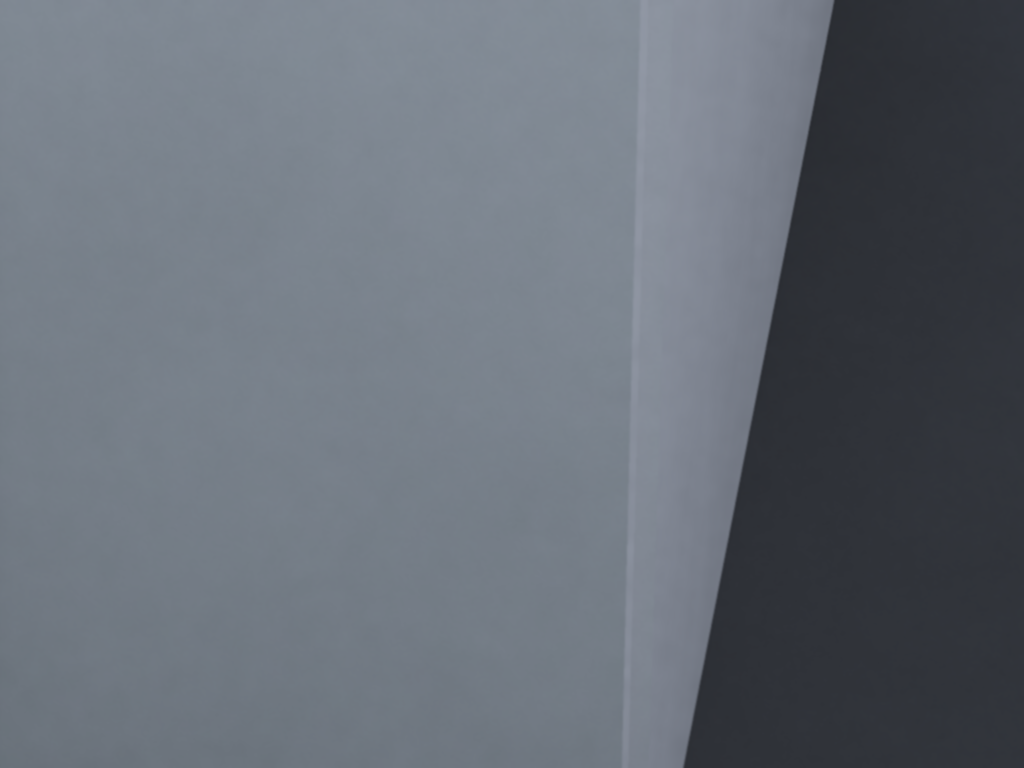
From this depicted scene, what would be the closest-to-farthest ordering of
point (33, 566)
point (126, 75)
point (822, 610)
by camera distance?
point (126, 75), point (33, 566), point (822, 610)

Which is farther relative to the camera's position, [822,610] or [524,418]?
[822,610]

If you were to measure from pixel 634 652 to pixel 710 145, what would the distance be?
3.33 inches

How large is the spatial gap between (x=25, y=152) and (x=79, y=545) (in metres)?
0.077

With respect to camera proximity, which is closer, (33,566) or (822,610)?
(33,566)

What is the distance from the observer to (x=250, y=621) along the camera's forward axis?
464 millimetres

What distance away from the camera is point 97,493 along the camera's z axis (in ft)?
1.485

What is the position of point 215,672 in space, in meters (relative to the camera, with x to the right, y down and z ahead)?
(-0.050, 0.048, 0.473)

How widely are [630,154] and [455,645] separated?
102 mm

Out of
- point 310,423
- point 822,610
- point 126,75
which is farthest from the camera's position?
point 822,610

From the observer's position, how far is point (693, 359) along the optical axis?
0.477 meters

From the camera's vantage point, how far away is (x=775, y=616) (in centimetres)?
58.7

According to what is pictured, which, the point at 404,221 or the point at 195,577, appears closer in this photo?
the point at 404,221

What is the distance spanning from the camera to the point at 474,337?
1.374ft

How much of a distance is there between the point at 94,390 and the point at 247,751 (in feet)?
0.258

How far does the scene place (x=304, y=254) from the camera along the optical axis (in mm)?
415

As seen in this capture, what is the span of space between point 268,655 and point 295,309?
0.073 m

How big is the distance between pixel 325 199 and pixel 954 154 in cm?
34.8

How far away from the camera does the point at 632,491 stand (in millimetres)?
437

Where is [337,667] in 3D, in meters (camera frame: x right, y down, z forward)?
(-0.029, 0.047, 0.467)

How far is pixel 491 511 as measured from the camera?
0.439m

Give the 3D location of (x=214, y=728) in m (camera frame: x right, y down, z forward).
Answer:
(-0.051, 0.059, 0.481)

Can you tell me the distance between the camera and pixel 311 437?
43.7 cm
